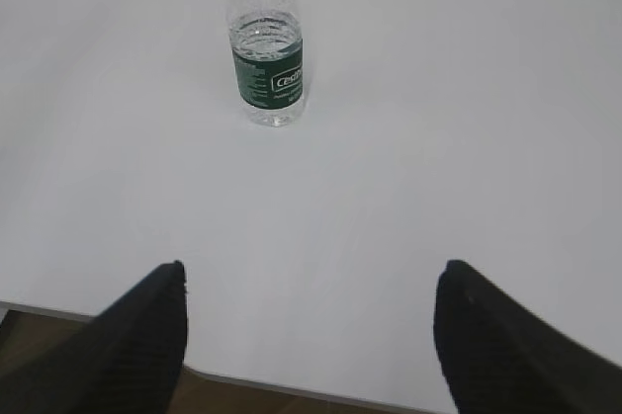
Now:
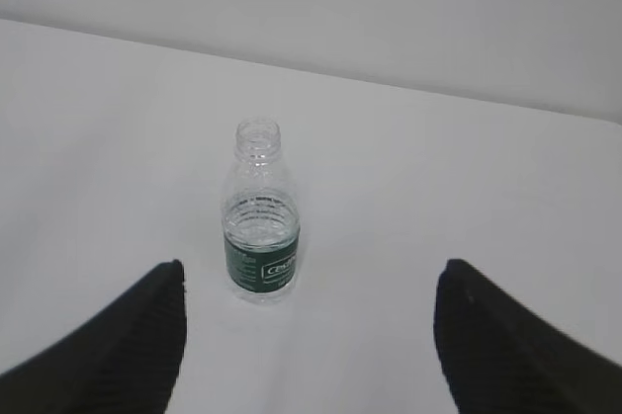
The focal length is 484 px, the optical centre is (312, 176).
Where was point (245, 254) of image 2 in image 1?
[254, 65]
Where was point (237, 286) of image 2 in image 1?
[249, 105]
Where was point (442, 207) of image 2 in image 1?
[438, 38]
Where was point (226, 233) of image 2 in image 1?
[234, 46]
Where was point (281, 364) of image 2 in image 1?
[296, 167]
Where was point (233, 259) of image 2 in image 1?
[244, 75]
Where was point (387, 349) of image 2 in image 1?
[390, 150]
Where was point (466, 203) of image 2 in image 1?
[461, 32]
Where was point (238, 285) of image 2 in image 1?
[250, 103]
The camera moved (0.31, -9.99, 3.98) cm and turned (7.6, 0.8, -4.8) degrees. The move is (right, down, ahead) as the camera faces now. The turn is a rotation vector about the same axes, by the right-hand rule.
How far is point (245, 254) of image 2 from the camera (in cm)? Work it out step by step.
Same point in image 1: (254, 65)
Lens distortion: small
Corrected for the turn = (254, 65) rotated by (-7.6, -0.8, 4.8) degrees = (255, 126)
Parallax in y = 126 - 254 = -128 px
Pixels from centre = 126 - 176 = -50 px
Depth = (focal length × move down - pixels from centre × move ahead) / parallax = (484 × (-9.99) - (-50) × 3.98) / (-128) = (-4835.16 - (-199)) / (-128) = -4636.16 / (-128) = 36.2 cm
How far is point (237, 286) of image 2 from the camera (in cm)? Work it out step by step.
Same point in image 1: (249, 105)
Lens distortion: small
Corrected for the turn = (249, 105) rotated by (-7.6, -0.8, 4.8) degrees = (246, 164)
Parallax in y = 164 - 286 = -122 px
Pixels from centre = 164 - 176 = -12 px
Depth = (focal length × move down - pixels from centre × move ahead) / parallax = (484 × (-9.99) - (-12) × 3.98) / (-122) = (-4835.16 - (-47.76)) / (-122) = -4787.4 / (-122) = 39.2 cm
